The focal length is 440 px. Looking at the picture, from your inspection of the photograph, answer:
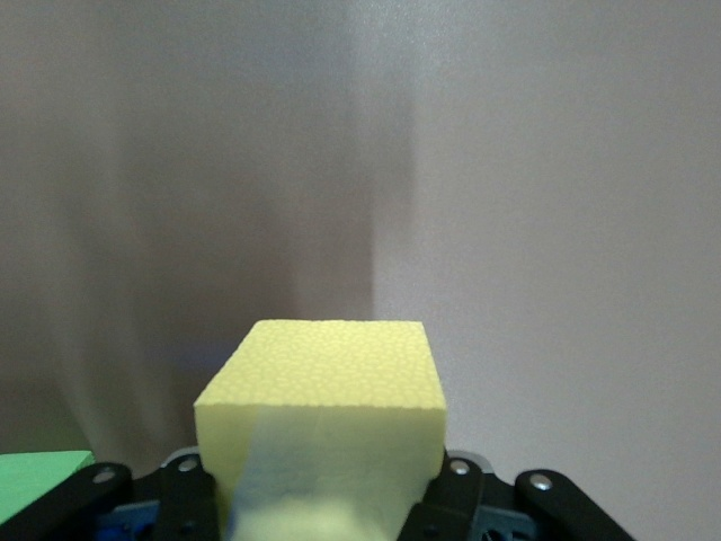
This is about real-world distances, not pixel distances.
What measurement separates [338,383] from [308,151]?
0.143 meters

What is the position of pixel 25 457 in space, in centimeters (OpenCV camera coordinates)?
(-19.7, 10.6, 25.2)

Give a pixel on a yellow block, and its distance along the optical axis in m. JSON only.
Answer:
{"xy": [327, 427], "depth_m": 0.101}

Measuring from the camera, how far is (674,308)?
244 millimetres

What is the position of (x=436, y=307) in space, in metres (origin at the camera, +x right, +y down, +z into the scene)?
(0.040, 0.017, 0.241)

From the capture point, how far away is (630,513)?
0.276 meters

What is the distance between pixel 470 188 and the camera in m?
0.226

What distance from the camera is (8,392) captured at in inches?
9.71

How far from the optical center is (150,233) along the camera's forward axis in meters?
0.227

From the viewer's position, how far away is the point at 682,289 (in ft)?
0.793

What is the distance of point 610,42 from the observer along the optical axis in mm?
211

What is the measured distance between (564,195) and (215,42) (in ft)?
0.625

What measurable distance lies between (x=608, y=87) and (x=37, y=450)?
373 mm

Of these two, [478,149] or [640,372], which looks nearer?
[478,149]

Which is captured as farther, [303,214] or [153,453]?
[153,453]

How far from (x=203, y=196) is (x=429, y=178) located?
117 mm

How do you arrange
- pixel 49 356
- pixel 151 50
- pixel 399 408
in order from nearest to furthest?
pixel 399 408
pixel 151 50
pixel 49 356

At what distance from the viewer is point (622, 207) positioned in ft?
0.755
